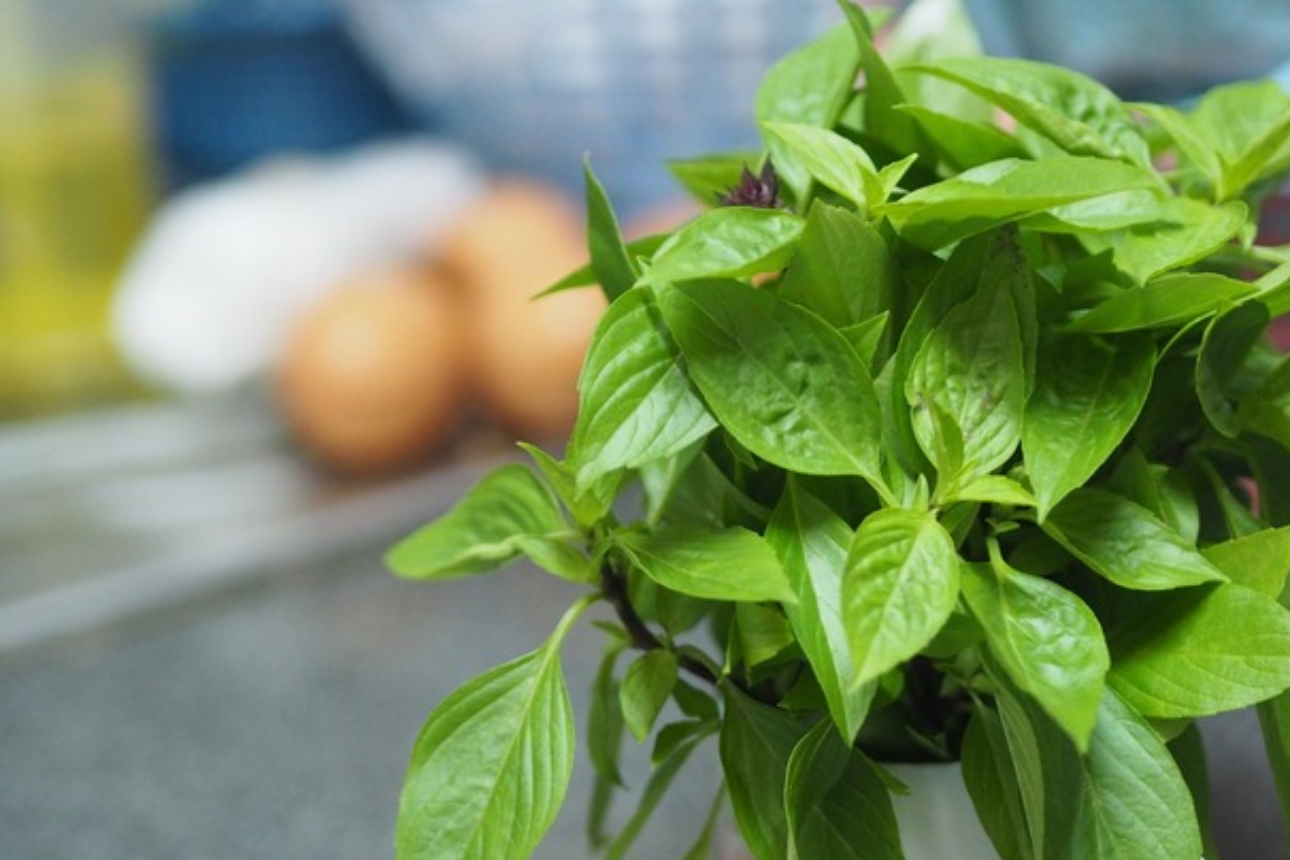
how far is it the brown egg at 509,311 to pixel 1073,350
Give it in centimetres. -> 29.0 cm.
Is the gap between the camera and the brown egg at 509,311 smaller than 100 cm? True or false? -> True.
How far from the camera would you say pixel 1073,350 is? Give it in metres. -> 0.305 m.
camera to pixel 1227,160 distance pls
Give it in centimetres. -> 32.2 cm.
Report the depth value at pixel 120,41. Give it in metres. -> 0.588 m.
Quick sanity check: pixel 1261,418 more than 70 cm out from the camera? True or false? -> False.
